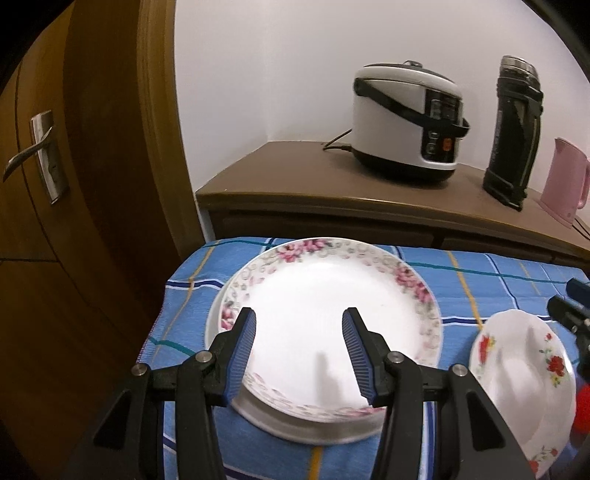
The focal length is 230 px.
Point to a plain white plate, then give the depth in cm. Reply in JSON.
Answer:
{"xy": [295, 432], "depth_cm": 11.3}

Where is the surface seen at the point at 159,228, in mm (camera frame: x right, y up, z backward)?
(-184, 36, -264)

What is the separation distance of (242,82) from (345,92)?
29.0cm

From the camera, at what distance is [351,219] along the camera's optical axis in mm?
307

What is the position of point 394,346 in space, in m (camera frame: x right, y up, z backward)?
(0.080, -0.075, -0.164)

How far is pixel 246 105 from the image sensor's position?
428mm

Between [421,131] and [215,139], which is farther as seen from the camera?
[215,139]

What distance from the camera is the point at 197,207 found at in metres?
0.32

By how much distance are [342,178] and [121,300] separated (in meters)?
0.50

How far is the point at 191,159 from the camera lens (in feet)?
0.93

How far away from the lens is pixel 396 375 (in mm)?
66

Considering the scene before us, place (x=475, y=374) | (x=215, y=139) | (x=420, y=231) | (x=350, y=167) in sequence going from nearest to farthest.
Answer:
(x=475, y=374)
(x=420, y=231)
(x=215, y=139)
(x=350, y=167)

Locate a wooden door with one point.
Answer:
[74,184]

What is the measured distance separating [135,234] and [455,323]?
0.43m

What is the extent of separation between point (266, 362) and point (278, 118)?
2.091 ft

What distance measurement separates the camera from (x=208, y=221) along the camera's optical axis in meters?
0.35

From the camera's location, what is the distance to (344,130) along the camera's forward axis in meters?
0.57

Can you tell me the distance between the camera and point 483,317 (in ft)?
0.58

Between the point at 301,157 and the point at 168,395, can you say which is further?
the point at 301,157
